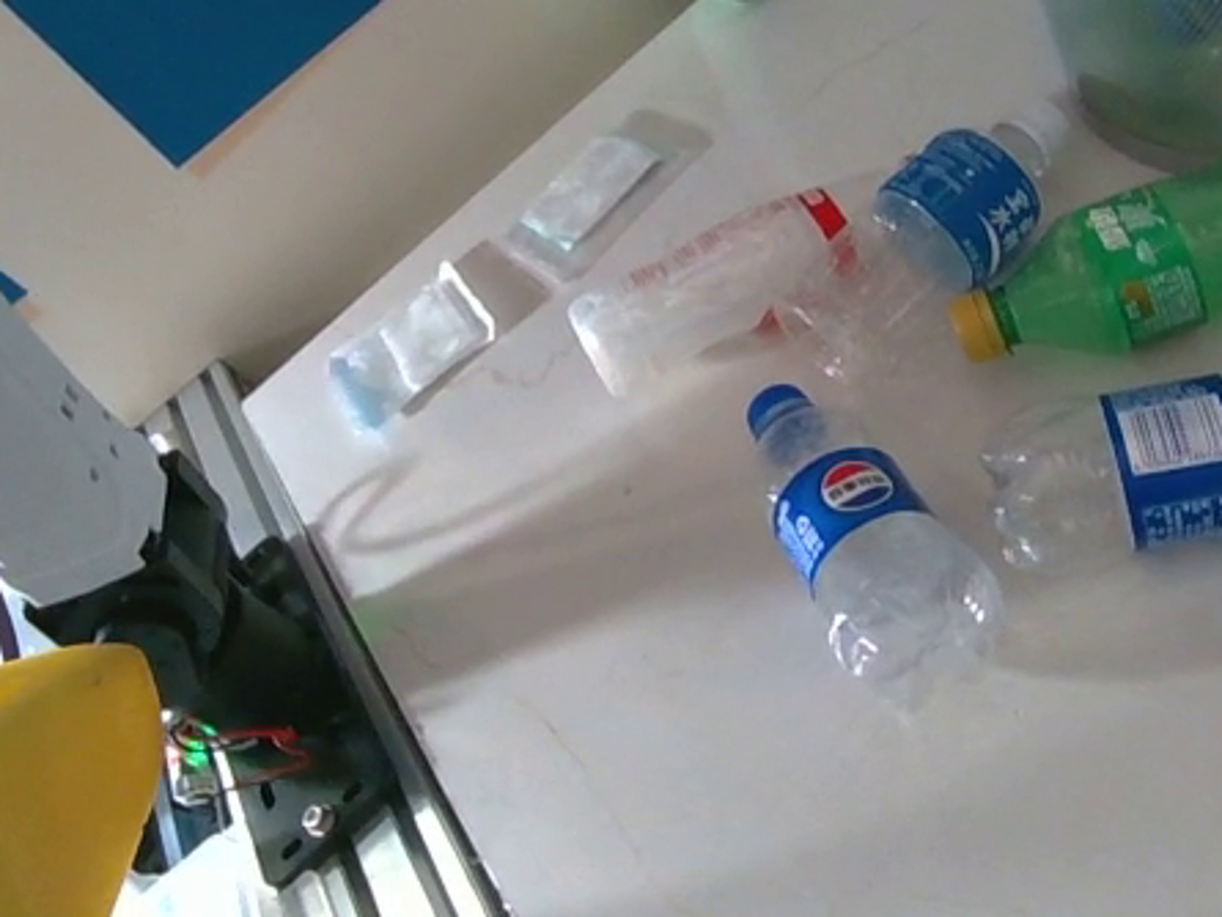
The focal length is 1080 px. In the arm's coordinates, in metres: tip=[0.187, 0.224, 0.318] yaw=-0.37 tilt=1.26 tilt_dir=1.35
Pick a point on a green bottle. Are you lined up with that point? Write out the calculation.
Green bottle: at (1176, 251)
Spot straight below the gripper: below the picture
Gap right in the picture: about 0.089 m
Gap up in the picture: about 0.263 m
Picture right, in the arm's axes = (cos(yaw), sin(yaw)) = (cos(-0.37), sin(-0.37)) = (0.932, -0.362)
Picture up, in the arm's axes = (-sin(yaw), cos(yaw)) = (0.362, 0.932)
Move = gap right * picture right + gap up * picture up = 0.089 * (0.932, -0.362) + 0.263 * (0.362, 0.932) = (0.178, 0.213) m
Target = tip + move = (0.187, 0.224) + (0.178, 0.213) = (0.365, 0.437) m
Distance to move = sqrt(0.178^2 + 0.213^2) = 0.278 m
Lined up (within 0.02 m)? 0.278 >= 0.02, so no
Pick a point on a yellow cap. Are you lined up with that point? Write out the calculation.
Yellow cap: at (970, 311)
Spot straight below the gripper: below the picture
Gap right in the picture: about 0.007 m
Gap up in the picture: about 0.274 m
Picture right, in the arm's axes = (cos(yaw), sin(yaw)) = (cos(-0.37), sin(-0.37)) = (0.932, -0.362)
Picture up, in the arm's axes = (-sin(yaw), cos(yaw)) = (0.362, 0.932)
Move = gap right * picture right + gap up * picture up = 0.007 * (0.932, -0.362) + 0.274 * (0.362, 0.932) = (0.106, 0.253) m
Target = tip + move = (0.187, 0.224) + (0.106, 0.253) = (0.293, 0.477) m
Distance to move = sqrt(0.106^2 + 0.253^2) = 0.274 m
Lined up (within 0.02 m)? 0.274 >= 0.02, so no
